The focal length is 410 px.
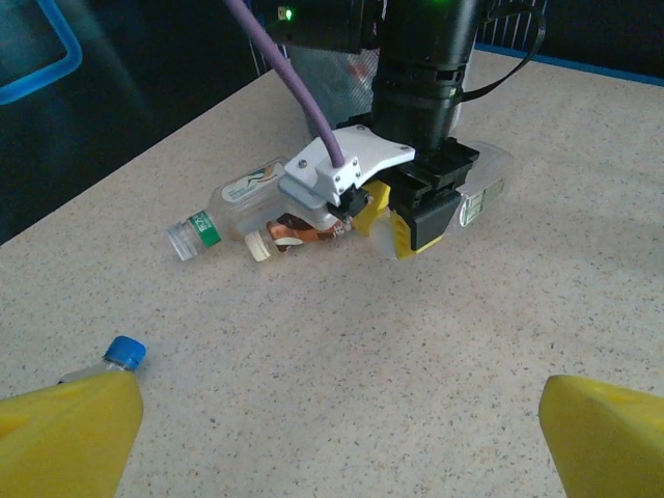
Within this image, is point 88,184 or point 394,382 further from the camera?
point 88,184

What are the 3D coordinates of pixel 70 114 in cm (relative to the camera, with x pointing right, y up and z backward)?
(-34.3, 17.5, -52.3)

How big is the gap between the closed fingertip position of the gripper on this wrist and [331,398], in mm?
269

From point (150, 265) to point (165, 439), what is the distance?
8.09 inches

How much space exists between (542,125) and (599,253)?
8.98 inches

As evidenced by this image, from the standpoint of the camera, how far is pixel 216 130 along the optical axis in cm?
64.0

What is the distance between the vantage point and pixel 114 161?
23.40 inches

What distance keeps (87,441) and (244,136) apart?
587 millimetres

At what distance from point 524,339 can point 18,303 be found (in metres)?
0.538

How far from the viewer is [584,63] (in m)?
0.652

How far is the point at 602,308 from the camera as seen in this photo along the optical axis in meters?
0.367

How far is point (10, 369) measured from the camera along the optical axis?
0.400 meters

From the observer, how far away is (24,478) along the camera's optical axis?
0.062m

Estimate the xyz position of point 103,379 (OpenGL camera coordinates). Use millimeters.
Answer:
(-48, -28, -85)

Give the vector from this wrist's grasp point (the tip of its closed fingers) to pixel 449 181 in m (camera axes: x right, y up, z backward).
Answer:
(0.076, 0.079, -0.173)

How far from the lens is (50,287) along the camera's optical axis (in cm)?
46.4

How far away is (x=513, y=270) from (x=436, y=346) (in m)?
0.118

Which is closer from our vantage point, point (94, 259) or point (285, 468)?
point (285, 468)

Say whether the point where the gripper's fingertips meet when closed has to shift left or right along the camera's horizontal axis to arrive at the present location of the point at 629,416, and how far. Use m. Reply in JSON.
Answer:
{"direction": "right", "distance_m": 0.050}

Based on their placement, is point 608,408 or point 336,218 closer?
point 608,408

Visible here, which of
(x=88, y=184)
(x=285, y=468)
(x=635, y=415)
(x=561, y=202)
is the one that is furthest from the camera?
(x=88, y=184)

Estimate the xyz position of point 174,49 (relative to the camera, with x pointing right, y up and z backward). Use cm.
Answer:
(-23.4, 29.6, -59.5)

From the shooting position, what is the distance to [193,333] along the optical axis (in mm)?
403

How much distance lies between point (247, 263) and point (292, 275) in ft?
0.186

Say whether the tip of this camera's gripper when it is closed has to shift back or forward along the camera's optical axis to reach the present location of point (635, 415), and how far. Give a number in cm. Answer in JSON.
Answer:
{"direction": "back", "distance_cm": 2.4}

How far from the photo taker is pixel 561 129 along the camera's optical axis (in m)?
0.541

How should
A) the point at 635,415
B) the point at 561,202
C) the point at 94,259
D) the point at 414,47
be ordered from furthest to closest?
the point at 94,259
the point at 561,202
the point at 414,47
the point at 635,415
